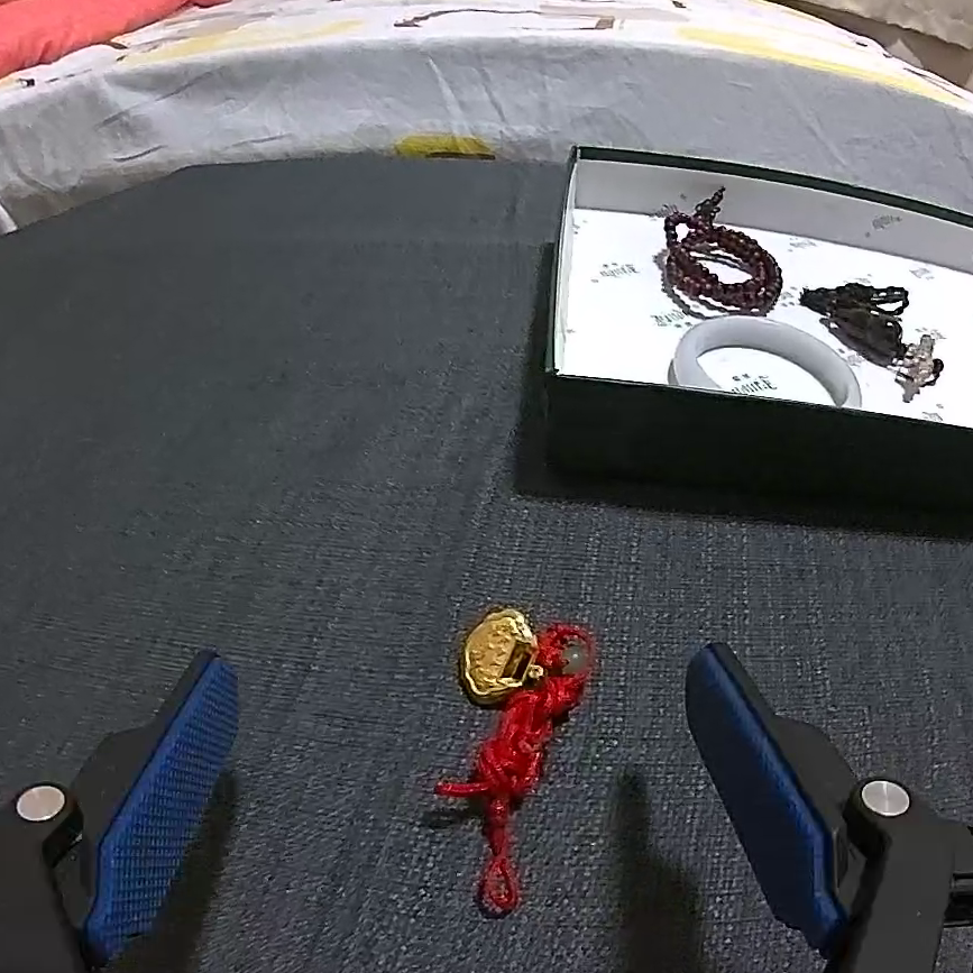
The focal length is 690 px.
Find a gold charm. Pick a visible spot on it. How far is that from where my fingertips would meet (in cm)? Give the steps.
Where the fingertips would meet: pixel (461, 660), depth ≈ 13.1 cm
Gold charm: pixel (495, 661), depth ≈ 14.8 cm
Ahead = object depth - fingertip depth = 14.8 - 13.1 = 1.7 cm
Right of the fingertips ≈ 0.7 cm
Down from the fingertips ≈ 0.5 cm
Straight-line distance = √(ahead² + right² + down²) = √(1.7² + 0.7² + 0.5²) = 1.9 cm
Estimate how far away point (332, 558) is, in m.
0.18
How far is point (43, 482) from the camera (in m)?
0.21
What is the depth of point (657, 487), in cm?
19.6
